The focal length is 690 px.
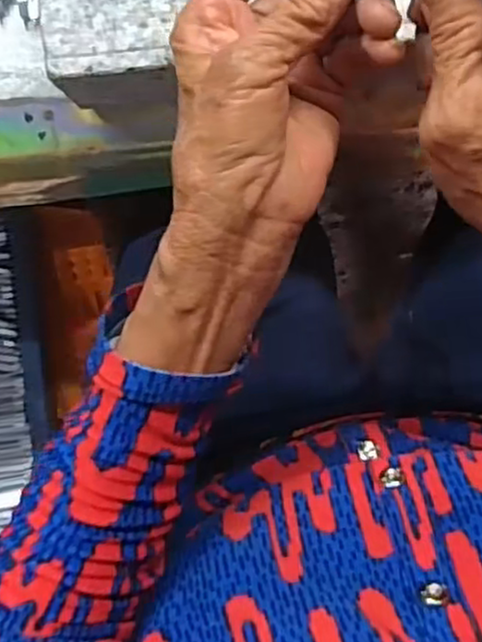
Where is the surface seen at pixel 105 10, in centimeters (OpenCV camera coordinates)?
(-5.7, -13.2, 28.8)

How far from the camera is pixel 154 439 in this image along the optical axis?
27.9 centimetres

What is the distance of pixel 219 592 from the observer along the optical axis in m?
0.308

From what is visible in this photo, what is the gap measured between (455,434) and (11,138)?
289 mm

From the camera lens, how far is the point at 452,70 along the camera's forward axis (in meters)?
0.206

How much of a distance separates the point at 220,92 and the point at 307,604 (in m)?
0.196

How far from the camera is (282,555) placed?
0.314 meters

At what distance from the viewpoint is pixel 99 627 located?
30.5 centimetres

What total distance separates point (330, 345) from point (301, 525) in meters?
0.135

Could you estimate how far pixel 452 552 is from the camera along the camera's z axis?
0.981 feet

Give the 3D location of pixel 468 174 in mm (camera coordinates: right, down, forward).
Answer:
(76, -49, 218)

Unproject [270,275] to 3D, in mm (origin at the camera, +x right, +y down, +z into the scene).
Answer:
(12, -18, 258)

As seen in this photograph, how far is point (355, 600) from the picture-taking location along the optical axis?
0.940ft

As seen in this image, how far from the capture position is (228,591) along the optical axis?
0.306 meters

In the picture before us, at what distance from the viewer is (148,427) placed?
0.906 feet

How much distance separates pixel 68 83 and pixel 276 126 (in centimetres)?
15.6
